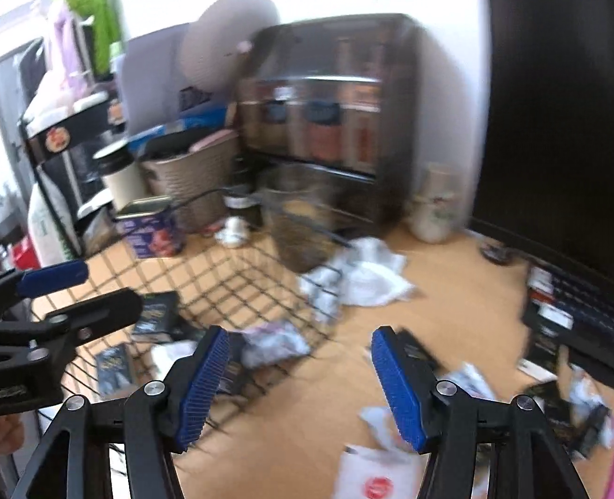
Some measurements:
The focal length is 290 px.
As seen in the photo, which lies farther from the camera: the spot at pixel (528,165) or the spot at pixel (293,122)?
A. the spot at pixel (293,122) B. the spot at pixel (528,165)
-> A
Find the real distance, not the image one, between the spot at pixel (528,165) and the spot at pixel (148,228).
A. 47 cm B. 100 cm C. 22 cm D. 11 cm
-> A
Please compare the spot at pixel (148,228) and the spot at pixel (436,336) and say which is nearer to the camera.
A. the spot at pixel (436,336) B. the spot at pixel (148,228)
-> A
Depth of the spot at pixel (256,286) from the viewer?
A. 76 cm B. 160 cm C. 338 cm D. 36 cm
-> D
How far away from the viewer does the spot at pixel (391,311) sit?
A. 31 cm B. 57 cm
-> A
Find the distance between the spot at pixel (524,306) and the camera.
A. 15 cm B. 27 cm
-> B
The spot at pixel (391,311) to the spot at pixel (524,306), how far?
A. 17 cm B. 9 cm
-> A
How far off is the spot at pixel (293,122) from the spot at pixel (436,336)?
A. 19 cm B. 31 cm
-> B
